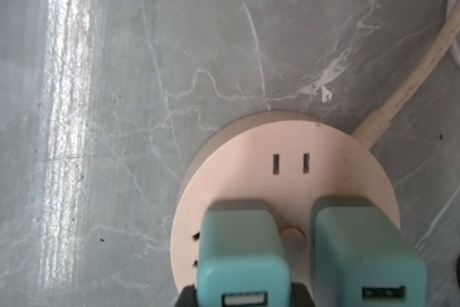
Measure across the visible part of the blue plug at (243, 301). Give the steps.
True size ~ 2.4 cm
Endpoints: (198, 304), (289, 299)
Size in the image = sqrt((289 - 198)**2 + (304 - 299)**2) = 91 px
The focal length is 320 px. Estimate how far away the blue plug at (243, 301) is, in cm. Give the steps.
Distance from the camera = focal length * true size / size in the image = 320 * 2.4 / 91 = 8.4 cm
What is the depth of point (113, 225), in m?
0.155
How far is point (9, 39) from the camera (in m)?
0.140
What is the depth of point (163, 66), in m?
0.149
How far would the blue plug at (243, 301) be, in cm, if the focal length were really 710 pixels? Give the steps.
Distance from the camera = focal length * true size / size in the image = 710 * 2.4 / 91 = 18.7 cm
